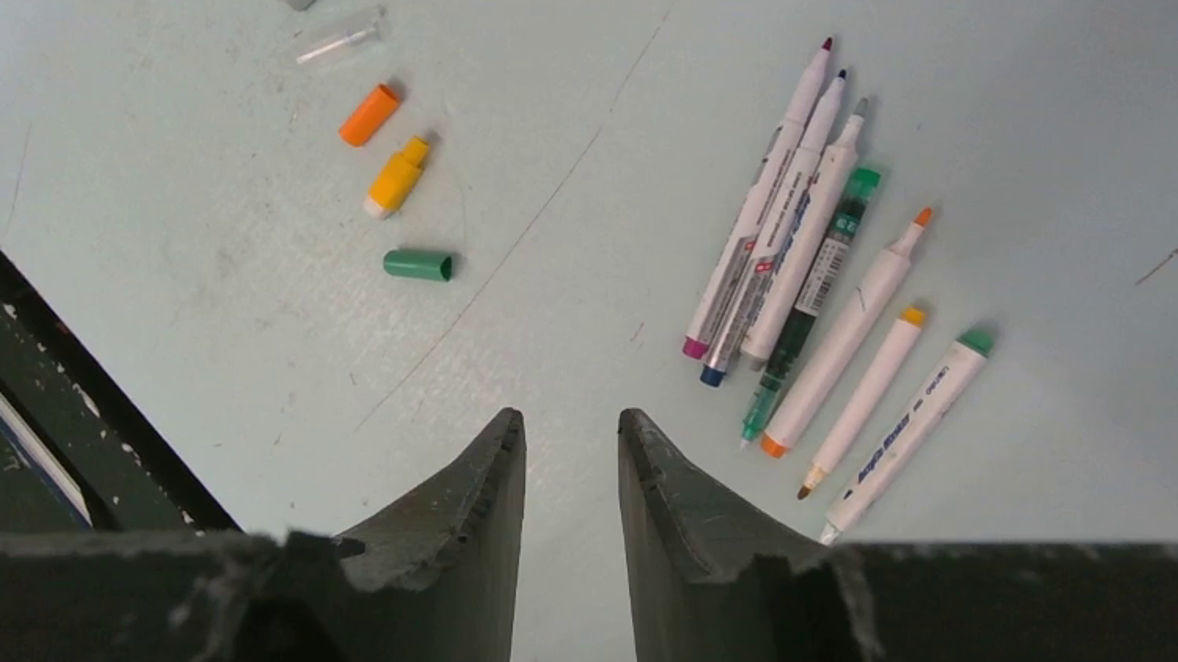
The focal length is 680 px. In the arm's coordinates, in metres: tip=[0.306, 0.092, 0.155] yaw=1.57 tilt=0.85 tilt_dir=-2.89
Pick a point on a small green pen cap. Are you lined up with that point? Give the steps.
Small green pen cap: pixel (425, 264)
Spot straight below the gripper: (669, 359)
Error right in the image ≈ -0.109 m
Error up in the image ≈ 0.043 m
Image right, in the arm's axes = (cos(yaw), sin(yaw)) = (cos(1.57), sin(1.57)) = (0.001, 1.000)
Image up, in the arm's axes = (-sin(yaw), cos(yaw)) = (-1.000, 0.001)
Move = error right × image right + error up × image up = -0.109 × (0.001, 1.000) + 0.043 × (-1.000, 0.001) = (-0.043, -0.109) m
Goal = tip + move = (0.306, 0.092) + (-0.043, -0.109) = (0.263, -0.017) m
Length of the move = √((-0.043)² + (-0.109)²) = 0.117 m
Lined up (within 0.02 m)? 0.117 ≥ 0.02, so no
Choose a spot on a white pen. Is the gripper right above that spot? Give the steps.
White pen: pixel (790, 200)
Spot straight below the gripper: (669, 359)
Error right in the image ≈ 0.049 m
Error up in the image ≈ 0.063 m
Image right, in the arm's axes = (cos(yaw), sin(yaw)) = (cos(1.57), sin(1.57)) = (0.001, 1.000)
Image up, in the arm's axes = (-sin(yaw), cos(yaw)) = (-1.000, 0.001)
Move = error right × image right + error up × image up = 0.049 × (0.001, 1.000) + 0.063 × (-1.000, 0.001) = (-0.063, 0.049) m
Goal = tip + move = (0.306, 0.092) + (-0.063, 0.049) = (0.243, 0.141) m
Length of the move = √((-0.063)² + 0.049²) = 0.080 m
Lined up (within 0.02 m)? 0.080 ≥ 0.02, so no
